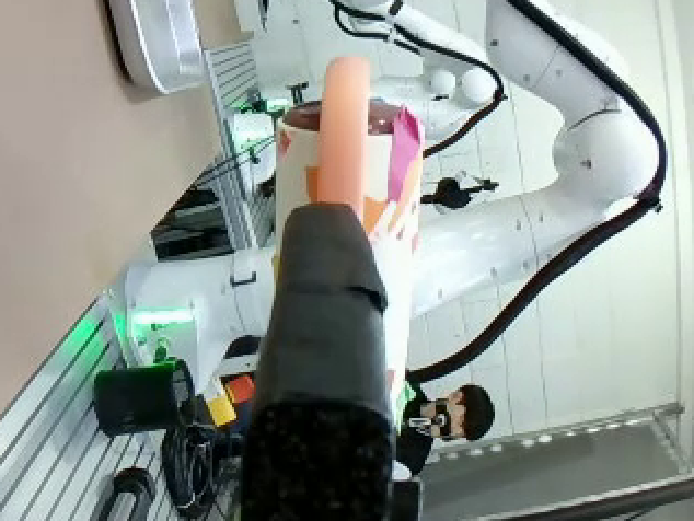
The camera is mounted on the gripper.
What's the 3D distance pixel (544, 482) to pixel (690, 235)? Answer in a sentence. Going straight from pixel (544, 482) to pixel (690, 235) covers 1.51 metres.
Is pixel (544, 482) less than 3 metres out from the lens? No
Tell me how far it is between pixel (86, 246) and pixel (134, 169). Answer in a sentence. Pixel (86, 246) and pixel (134, 169) sit about 0.17 metres from each other.
Less than 7 metres between the lens and pixel (684, 506)? Yes
Measure the straight-line distance from pixel (684, 506) to pixel (541, 340). Answer in a sentence. Measured point to point, pixel (684, 506) and pixel (541, 340) are 1.18 metres apart.
How much more distant than pixel (134, 169) is pixel (119, 346)? Answer in a sentence. The range offset of pixel (119, 346) beyond pixel (134, 169) is 0.26 metres.
Is it pixel (86, 246) or pixel (690, 235) that's closer to the camera? Answer in a sentence. For pixel (86, 246) versus pixel (690, 235), closer to the camera is pixel (86, 246).
